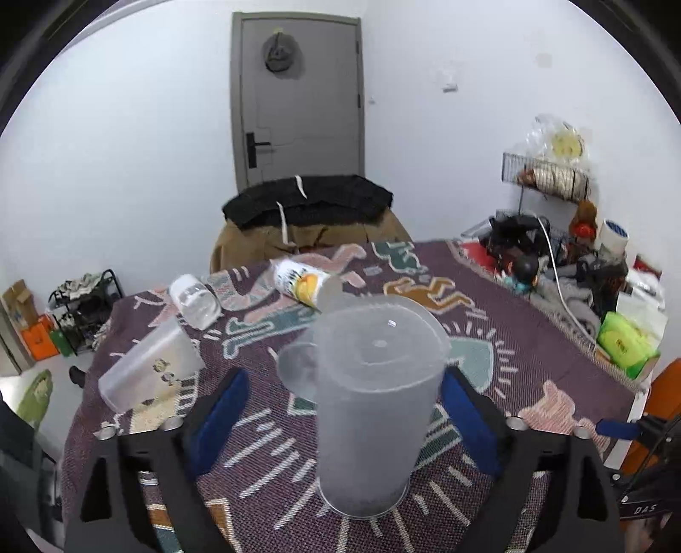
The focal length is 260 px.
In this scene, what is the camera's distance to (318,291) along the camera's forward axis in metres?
0.390

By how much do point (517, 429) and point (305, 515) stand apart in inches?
8.03

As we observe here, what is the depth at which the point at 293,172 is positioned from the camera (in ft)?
5.129

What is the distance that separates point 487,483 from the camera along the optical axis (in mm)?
176

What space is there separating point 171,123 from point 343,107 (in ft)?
3.692

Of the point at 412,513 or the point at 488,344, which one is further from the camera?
the point at 488,344

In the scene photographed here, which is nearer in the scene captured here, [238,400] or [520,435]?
[520,435]

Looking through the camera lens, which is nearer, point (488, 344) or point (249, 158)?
point (488, 344)

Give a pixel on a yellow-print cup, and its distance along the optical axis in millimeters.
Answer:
(307, 283), 402 millimeters

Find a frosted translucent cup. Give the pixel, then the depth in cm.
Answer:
(373,405), 8.8 cm

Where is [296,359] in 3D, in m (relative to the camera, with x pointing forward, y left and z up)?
(0.257, 0.047, -0.065)

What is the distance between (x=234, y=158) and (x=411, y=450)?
1702 millimetres

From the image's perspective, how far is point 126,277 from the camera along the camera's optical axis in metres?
1.371

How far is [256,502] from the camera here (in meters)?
0.174

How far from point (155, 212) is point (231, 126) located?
71.9 centimetres

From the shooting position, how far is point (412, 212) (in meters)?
1.378

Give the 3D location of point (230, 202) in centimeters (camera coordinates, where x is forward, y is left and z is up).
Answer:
(66.2, 31.7, 26.4)

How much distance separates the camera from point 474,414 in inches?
2.91

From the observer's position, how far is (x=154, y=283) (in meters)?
1.499

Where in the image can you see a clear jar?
[195,297]

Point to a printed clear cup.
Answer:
[149, 366]
